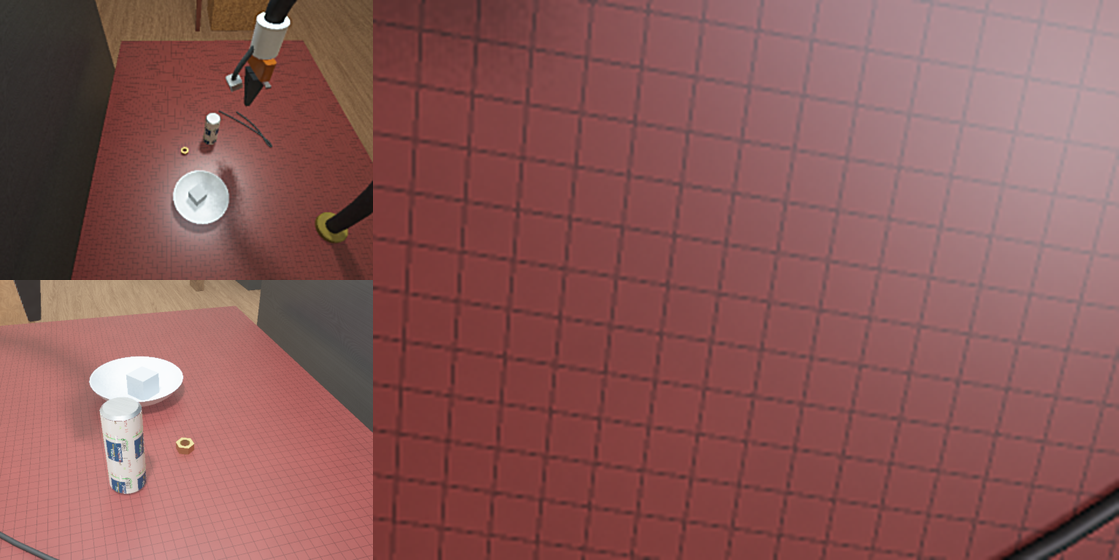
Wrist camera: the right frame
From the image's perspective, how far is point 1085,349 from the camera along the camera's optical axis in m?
0.346

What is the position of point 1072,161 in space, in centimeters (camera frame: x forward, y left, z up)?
(33.2, -8.5, 3.1)

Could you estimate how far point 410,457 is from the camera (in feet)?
1.190

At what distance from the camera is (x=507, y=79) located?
33.4 centimetres

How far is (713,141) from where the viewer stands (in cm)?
33.5

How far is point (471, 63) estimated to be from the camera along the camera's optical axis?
333 millimetres

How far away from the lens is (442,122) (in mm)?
337

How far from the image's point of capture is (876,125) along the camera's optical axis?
332mm

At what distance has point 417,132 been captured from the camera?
1.109 ft

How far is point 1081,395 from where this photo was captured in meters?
0.349
